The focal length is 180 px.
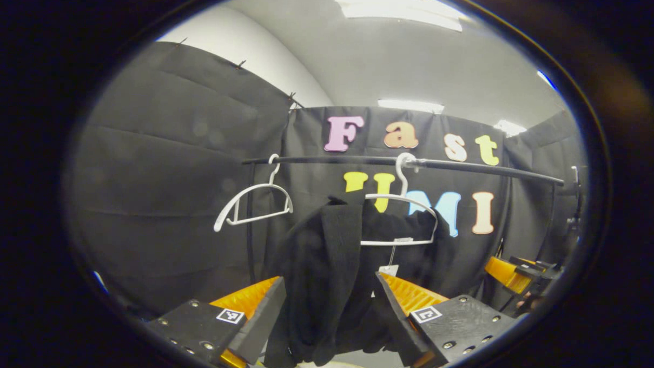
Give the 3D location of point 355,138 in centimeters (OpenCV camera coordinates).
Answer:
(21.6, -39.3, 125.3)

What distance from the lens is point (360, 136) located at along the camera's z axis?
1.244 metres

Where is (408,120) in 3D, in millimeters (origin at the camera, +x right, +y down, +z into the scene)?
(625, -556, 1144)

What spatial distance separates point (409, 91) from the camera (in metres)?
2.573

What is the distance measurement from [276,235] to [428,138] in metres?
1.318

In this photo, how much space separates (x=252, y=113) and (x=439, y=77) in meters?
2.875

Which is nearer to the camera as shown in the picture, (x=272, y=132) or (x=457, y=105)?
(x=272, y=132)

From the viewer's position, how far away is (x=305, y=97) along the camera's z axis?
265.8cm

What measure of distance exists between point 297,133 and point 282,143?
16.0 cm

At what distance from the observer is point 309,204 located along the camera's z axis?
1.167m

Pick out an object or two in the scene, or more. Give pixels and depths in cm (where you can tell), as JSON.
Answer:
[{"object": "small white tag", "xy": [387, 269]}, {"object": "black clothes", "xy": [334, 275], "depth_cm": 18.7}, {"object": "empty white hanger", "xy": [253, 202]}, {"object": "black rail", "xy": [469, 168], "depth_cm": 24.7}]

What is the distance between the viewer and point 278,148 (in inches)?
51.63

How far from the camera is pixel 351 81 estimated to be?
2.901 meters

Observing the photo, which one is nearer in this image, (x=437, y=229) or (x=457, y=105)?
(x=437, y=229)

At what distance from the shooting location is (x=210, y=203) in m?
0.753

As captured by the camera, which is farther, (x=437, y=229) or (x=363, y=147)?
(x=363, y=147)

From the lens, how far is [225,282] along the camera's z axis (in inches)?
29.10

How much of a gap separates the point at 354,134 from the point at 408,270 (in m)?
1.141
